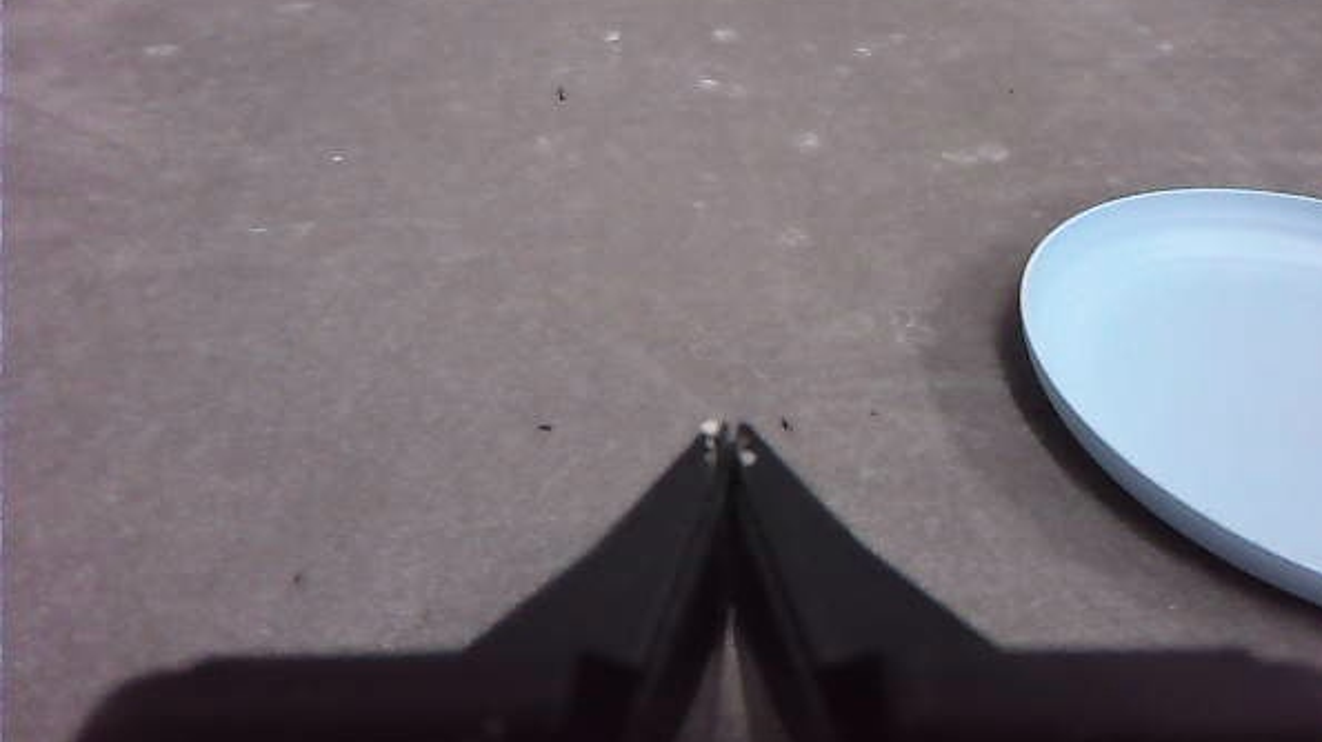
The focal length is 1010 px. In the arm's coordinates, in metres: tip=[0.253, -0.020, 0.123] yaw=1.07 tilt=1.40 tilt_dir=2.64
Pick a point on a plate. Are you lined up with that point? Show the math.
Plate: pixel (1245, 374)
Where the gripper would land if it went straight down: below the image
Offset right in the image ≈ 0.175 m
Offset up in the image ≈ 0.168 m
Image right, in the arm's axes = (cos(yaw), sin(yaw)) = (cos(1.07), sin(1.07)) = (0.480, 0.877)
Image up, in the arm's axes = (-sin(yaw), cos(yaw)) = (-0.877, 0.480)
Move = offset right × image right + offset up × image up = 0.175 × (0.480, 0.877) + 0.168 × (-0.877, 0.480) = (-0.063, 0.234) m
New position = tip + move = (0.253, -0.020) + (-0.063, 0.234) = (0.190, 0.214) m
Length of the move = √((-0.063)² + 0.234²) = 0.242 m
Lined up (within 0.02 m)? 0.242 ≥ 0.02, so no
